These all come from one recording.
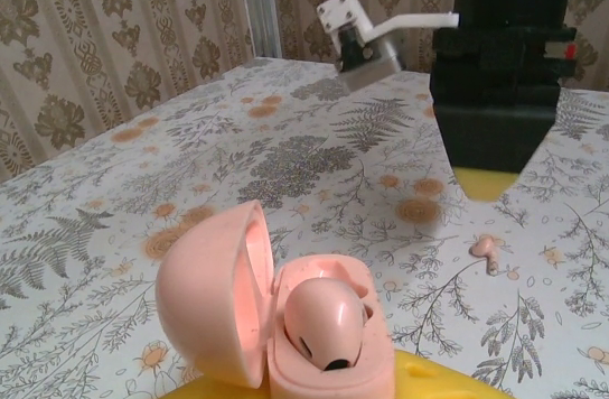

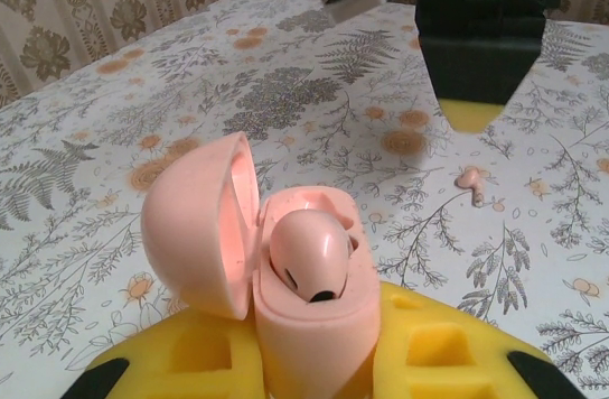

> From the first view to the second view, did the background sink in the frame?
No.
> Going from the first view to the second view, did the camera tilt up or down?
Down.
